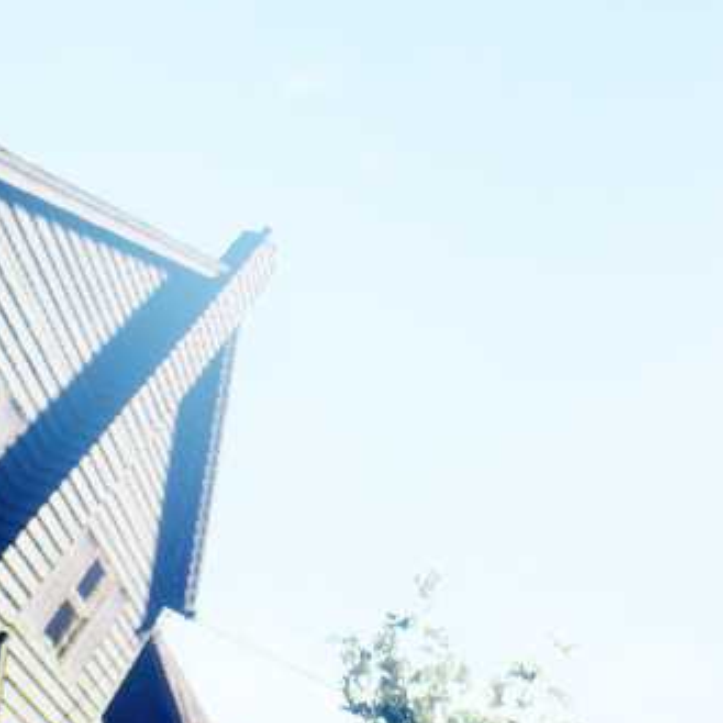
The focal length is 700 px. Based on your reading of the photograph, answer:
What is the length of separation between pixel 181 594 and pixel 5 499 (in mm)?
5808

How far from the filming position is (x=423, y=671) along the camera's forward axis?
113 ft

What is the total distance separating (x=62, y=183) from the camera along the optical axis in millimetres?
9024

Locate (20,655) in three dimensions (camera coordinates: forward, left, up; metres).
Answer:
(11.22, 5.24, -4.41)

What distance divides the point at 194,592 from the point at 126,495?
3.33 meters

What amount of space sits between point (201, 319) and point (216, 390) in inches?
82.0

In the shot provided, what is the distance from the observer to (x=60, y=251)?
32.6ft

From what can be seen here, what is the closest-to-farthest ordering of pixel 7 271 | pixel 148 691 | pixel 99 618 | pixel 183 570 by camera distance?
pixel 7 271 < pixel 99 618 < pixel 183 570 < pixel 148 691

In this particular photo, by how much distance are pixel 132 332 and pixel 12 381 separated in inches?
98.9

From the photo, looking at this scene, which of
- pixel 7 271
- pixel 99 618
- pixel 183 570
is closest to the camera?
pixel 7 271

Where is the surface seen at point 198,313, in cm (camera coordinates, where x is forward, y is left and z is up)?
(1277, 301, 95)

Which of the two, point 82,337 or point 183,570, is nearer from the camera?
point 82,337

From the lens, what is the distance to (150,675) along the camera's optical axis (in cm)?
2921

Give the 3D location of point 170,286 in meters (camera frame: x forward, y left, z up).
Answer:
(12.61, 3.50, 1.41)

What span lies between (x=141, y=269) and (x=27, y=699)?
23.0ft

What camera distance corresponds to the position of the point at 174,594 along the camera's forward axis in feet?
49.7

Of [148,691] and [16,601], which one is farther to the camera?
[148,691]

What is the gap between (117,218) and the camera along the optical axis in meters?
10.3

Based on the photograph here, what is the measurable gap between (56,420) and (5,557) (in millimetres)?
2032

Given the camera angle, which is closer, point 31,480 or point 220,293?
point 31,480

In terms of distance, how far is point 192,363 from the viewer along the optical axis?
502 inches

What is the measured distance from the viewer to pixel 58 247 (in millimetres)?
9881

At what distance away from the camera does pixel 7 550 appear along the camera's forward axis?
9584 millimetres
